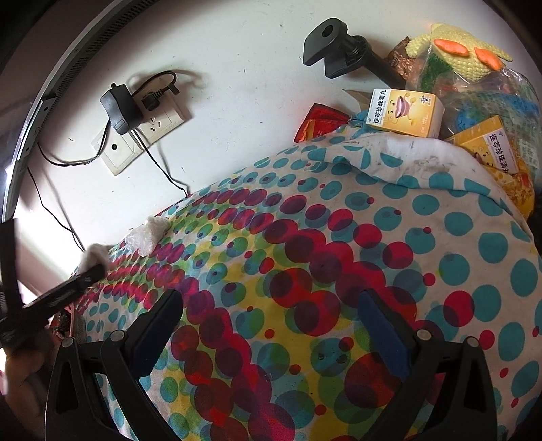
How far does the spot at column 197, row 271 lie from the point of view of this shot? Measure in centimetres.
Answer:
20.8 centimetres, roughly.
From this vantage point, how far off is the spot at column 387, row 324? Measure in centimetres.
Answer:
About 7.4 centimetres.
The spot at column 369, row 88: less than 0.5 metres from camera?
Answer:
yes
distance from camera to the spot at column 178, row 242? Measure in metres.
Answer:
Maybe 0.266 metres.
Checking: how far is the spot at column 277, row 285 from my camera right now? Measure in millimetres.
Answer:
Approximately 155 millimetres.
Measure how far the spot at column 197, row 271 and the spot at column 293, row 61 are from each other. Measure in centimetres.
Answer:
Roughly 30.4 centimetres in a straight line.
